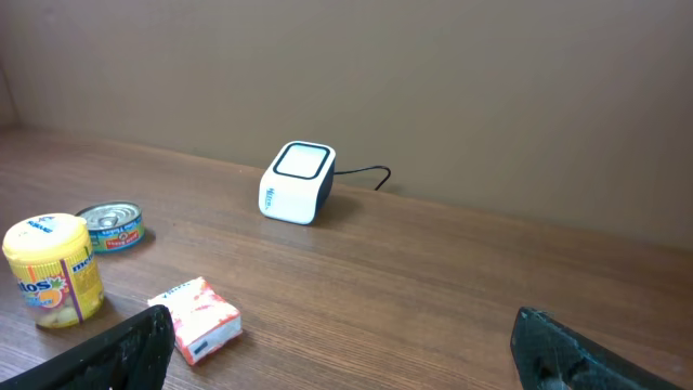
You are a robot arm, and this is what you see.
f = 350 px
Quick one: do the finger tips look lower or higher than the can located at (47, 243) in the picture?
Lower.
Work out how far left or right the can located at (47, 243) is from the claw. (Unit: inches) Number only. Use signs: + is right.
-9.8
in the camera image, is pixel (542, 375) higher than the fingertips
No.
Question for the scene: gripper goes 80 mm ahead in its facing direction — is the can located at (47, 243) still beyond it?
Yes.
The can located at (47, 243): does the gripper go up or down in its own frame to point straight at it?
down
